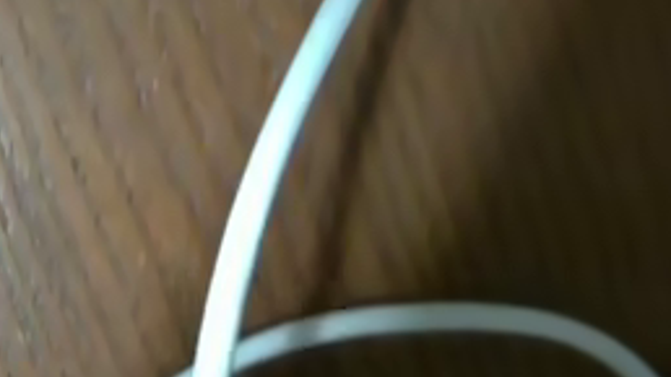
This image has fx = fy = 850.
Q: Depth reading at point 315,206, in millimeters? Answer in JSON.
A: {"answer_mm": 101}
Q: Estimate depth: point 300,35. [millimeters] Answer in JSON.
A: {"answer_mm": 97}
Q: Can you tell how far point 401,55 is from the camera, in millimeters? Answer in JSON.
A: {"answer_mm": 101}
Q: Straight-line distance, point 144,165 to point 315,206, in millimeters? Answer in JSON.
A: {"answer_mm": 21}
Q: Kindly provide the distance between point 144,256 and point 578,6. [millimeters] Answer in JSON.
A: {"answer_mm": 58}
